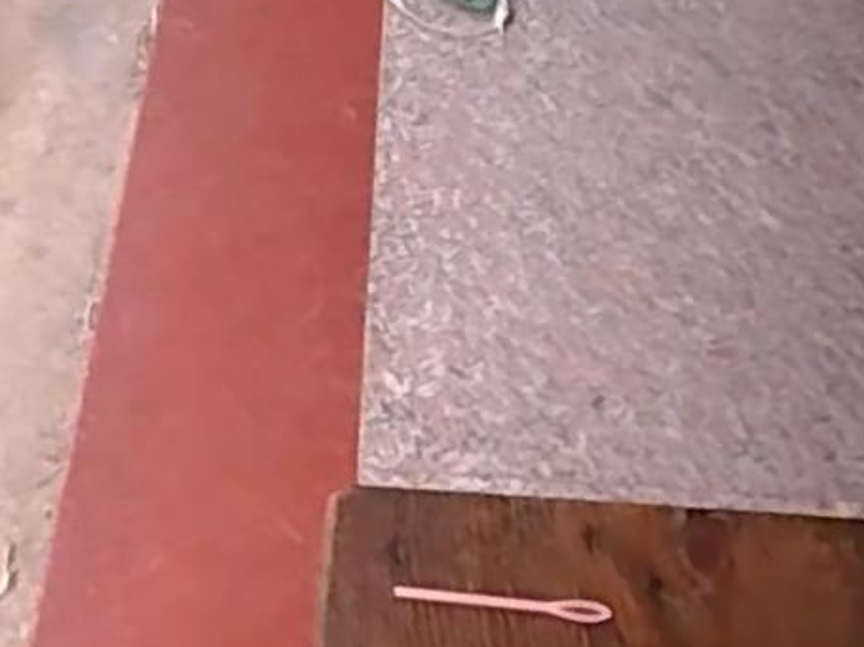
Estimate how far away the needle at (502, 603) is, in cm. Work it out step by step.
Endpoints: (393, 587), (613, 618)
Real size: about 8.2 cm
Apparent size = sqrt((613 - 393)^2 + (618 - 587)^2) = 222 px
Focal length: about 1170 px
Depth = focal length * real size / apparent size = 1170 * 8.2 / 222 = 43.2 cm
